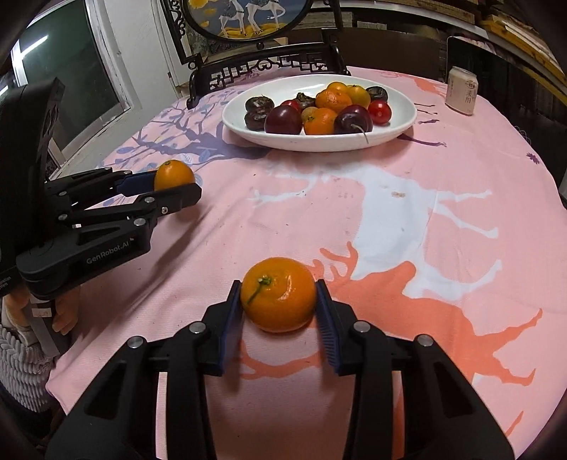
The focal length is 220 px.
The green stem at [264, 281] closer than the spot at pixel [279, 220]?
yep
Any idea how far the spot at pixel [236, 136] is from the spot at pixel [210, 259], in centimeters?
18.6 cm
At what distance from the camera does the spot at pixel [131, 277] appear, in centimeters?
15.5 cm
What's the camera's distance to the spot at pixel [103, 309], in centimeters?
13.7 cm
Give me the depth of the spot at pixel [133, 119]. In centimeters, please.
97.9 cm
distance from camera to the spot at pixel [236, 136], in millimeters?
268 mm
